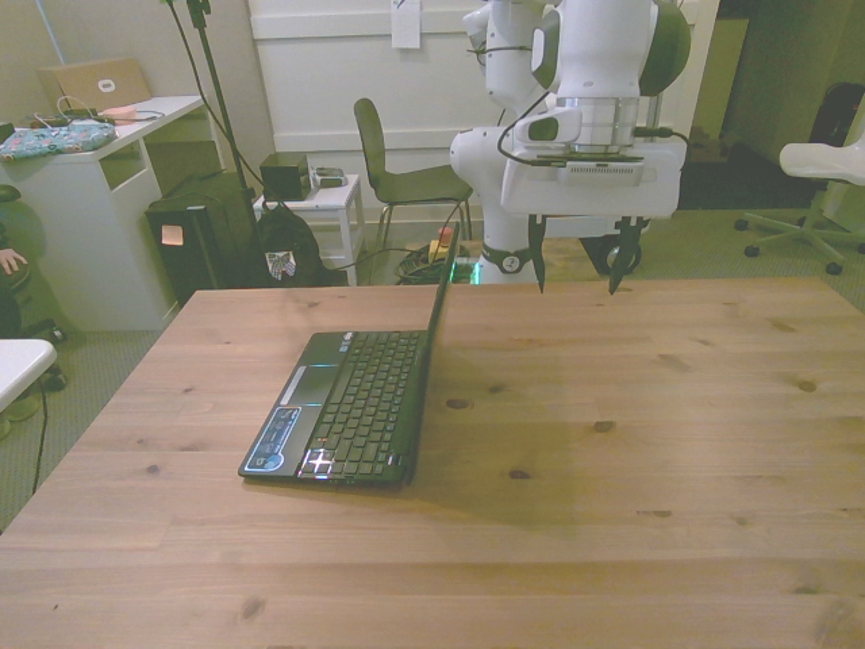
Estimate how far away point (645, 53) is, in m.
0.537
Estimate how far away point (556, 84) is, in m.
0.616
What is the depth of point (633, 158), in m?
0.583
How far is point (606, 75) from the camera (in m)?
0.533
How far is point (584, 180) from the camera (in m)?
0.598
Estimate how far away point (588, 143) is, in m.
0.560
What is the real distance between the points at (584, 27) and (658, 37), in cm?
12.9
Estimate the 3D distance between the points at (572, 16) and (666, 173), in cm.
19.2
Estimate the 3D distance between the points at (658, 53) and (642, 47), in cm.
9.1
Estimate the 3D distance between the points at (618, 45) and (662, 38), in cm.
11.8
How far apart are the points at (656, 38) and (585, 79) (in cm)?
12.9
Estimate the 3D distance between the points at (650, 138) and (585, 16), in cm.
14.8
